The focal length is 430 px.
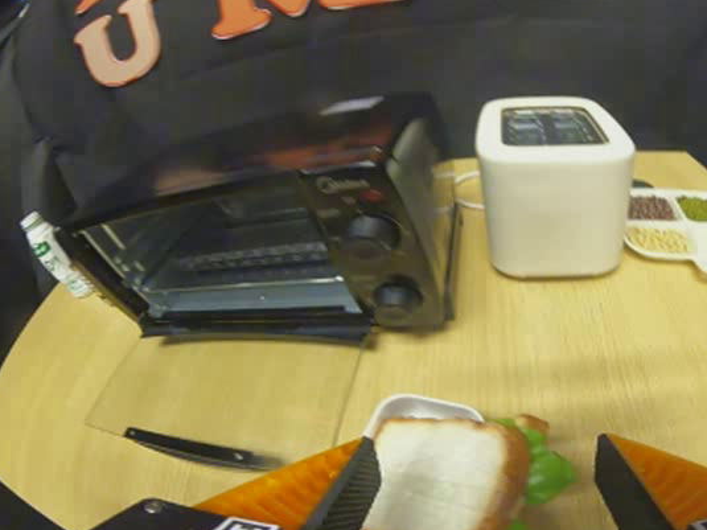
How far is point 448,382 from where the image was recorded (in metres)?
0.305

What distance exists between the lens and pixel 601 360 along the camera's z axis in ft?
0.884

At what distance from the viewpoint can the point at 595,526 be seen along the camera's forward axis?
175mm

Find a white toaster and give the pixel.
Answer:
[555, 189]

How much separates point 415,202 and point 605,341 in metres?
0.186

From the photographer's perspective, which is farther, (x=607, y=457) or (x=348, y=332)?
(x=348, y=332)

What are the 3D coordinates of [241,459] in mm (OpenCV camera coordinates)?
(-100, 168, 304)

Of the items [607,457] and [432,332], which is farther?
[432,332]

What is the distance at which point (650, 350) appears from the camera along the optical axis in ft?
0.846

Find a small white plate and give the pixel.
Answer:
(420, 411)

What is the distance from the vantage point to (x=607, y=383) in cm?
25.2

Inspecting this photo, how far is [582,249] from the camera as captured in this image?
32.2 cm

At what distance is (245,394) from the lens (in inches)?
14.52

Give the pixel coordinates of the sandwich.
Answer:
(449,487)

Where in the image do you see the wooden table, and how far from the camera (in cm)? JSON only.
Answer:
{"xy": [661, 361], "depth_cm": 24.7}

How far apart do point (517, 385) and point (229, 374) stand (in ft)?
0.875

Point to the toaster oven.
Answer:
(264, 222)

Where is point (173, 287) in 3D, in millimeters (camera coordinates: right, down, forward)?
(-222, 25, 495)

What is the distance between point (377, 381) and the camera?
13.00 inches

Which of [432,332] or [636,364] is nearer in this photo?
[636,364]

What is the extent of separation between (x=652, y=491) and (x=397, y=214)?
21.9 centimetres

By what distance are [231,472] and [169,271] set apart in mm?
297
